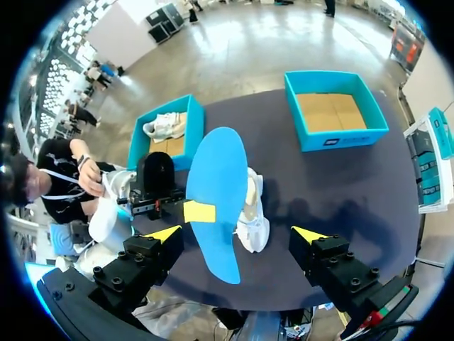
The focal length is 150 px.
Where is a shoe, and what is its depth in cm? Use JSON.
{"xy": [252, 225], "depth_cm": 42.6}
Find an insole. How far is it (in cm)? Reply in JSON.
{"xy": [218, 172], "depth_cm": 18.6}
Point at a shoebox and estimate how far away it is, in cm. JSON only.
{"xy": [336, 113], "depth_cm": 51.4}
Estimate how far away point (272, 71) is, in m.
1.601
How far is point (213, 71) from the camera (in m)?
1.867
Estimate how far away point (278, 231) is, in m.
0.492
